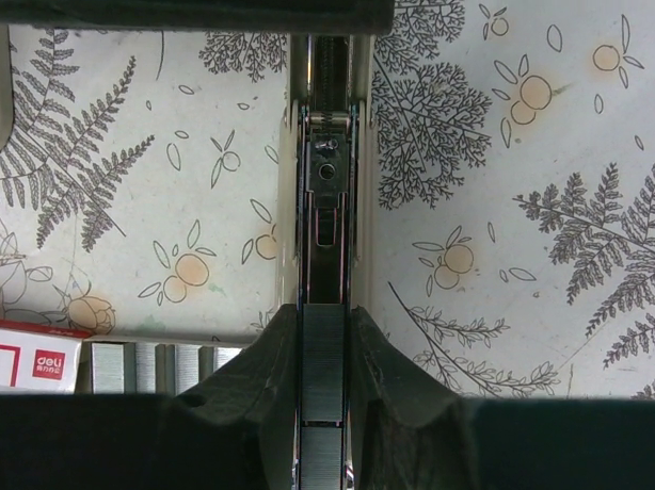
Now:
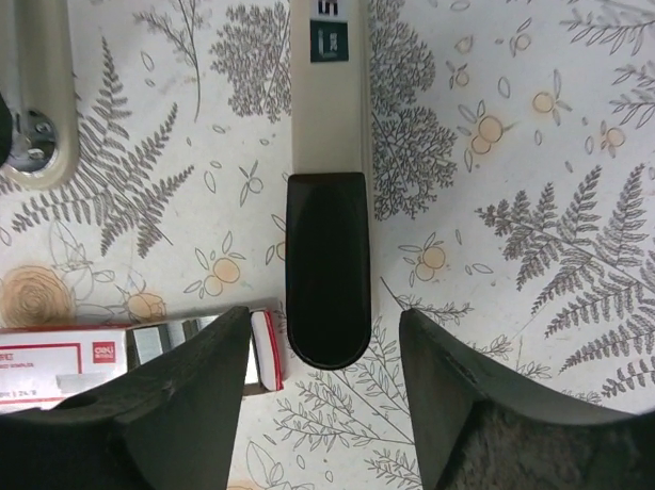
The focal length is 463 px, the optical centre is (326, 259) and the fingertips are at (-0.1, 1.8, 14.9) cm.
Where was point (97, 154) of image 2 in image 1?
[35, 120]
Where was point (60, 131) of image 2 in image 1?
out of view
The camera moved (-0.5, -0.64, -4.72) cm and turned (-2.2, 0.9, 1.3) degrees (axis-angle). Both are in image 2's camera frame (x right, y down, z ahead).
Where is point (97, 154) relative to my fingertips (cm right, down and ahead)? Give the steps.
Match in image 1: (35, 120)
Lens distortion: small
Corrected for the turn = (35, 120) rotated by (2.2, -0.9, -1.3) degrees = (18, 106)
Shift in x = 18 − 97 = -79 px
Pixels from centre = 18 − 326 = -308 px
Depth = (focal length × move right − pixels from centre × move ahead) ÷ shift = (463 × (-0.5) − (-308) × (-4.72)) ÷ (-79) = (-231.5 − 1453.76) ÷ (-79) = -1685.26 ÷ (-79) = 21.3 cm
Right of the camera = (x − centre x) × depth ÷ focal length = (97 − 326) × 21.3 ÷ 463 = -10.5 cm
Down from the camera = (y − centre y) × depth ÷ focal length = (154 − 259) × 21.3 ÷ 463 = -4.8 cm
From the fingertips = (right, down, depth) − fingertips = (-10.5, -4.8, 21.3) − (-0.1, 1.8, 14.9) = (-10.4, -6.6, 6.4) cm
Between the fingers? no
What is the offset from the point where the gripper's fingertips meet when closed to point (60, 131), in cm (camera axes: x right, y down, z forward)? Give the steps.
Match in image 1: out of view, so can't triangulate
Depth by eye ≈ 20.3 cm
Right of the camera ≈ -11.8 cm
Down from the camera ≈ -5.7 cm
From the fingertips = (right, down, depth) − fingertips = (-11.8, -5.7, 20.3) − (-0.1, 1.8, 14.9) = (-11.7, -7.5, 5.4) cm
Between the fingers? no
